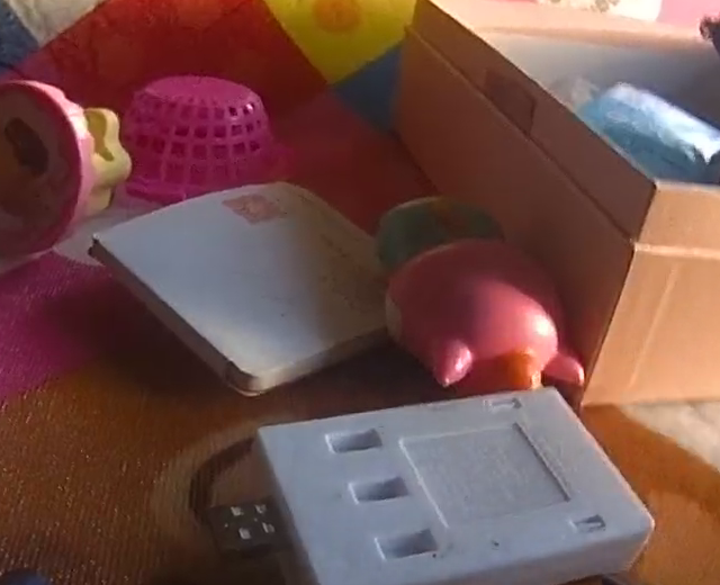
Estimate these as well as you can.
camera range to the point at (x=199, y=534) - 168 mm
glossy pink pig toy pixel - (x=478, y=312)
